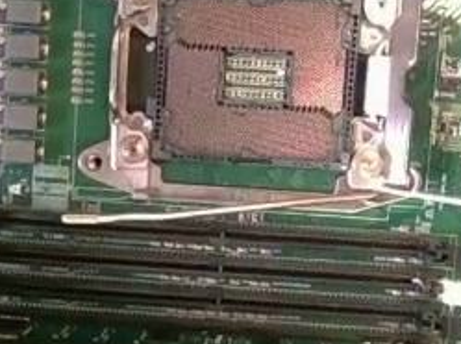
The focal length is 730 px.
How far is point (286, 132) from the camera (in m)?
0.217
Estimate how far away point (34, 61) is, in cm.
21.9
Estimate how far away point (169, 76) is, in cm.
21.7
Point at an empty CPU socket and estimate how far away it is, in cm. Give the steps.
Position in the image: (250, 74)
Edges: (159, 71), (353, 81)
Apparent size = sqrt((353 - 159)**2 + (81 - 71)**2) = 194 px
Actual size ~ 5.7 cm
Depth = focal length * actual size / apparent size = 730 * 5.7 / 194 = 21.4 cm
